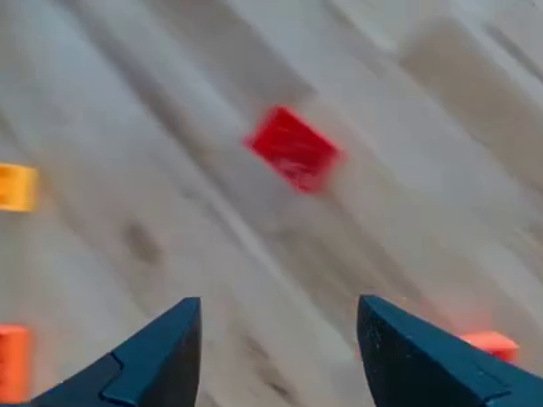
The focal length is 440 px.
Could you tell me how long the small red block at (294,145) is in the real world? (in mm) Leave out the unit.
51

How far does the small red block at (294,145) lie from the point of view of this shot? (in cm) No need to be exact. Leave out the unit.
25

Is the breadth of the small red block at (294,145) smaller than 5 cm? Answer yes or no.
Yes

